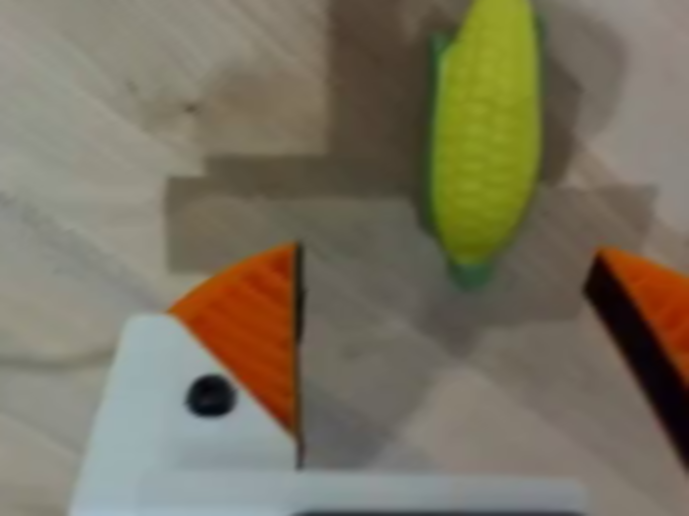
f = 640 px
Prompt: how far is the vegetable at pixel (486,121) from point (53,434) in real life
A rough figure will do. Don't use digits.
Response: Twenty-two centimetres.

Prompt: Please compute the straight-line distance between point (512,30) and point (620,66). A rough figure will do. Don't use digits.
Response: Six centimetres.

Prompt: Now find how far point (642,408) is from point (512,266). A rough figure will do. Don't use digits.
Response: Ten centimetres.

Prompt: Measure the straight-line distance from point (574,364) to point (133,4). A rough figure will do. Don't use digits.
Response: Twenty-two centimetres.

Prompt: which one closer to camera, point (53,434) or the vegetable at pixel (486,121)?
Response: The vegetable at pixel (486,121).

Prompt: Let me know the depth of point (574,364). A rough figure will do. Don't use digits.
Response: Twenty-eight centimetres.

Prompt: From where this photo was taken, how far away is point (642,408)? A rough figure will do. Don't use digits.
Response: Twenty-nine centimetres.

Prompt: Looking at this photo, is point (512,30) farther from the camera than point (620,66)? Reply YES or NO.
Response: NO.

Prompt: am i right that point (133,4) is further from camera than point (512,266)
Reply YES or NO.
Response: NO.

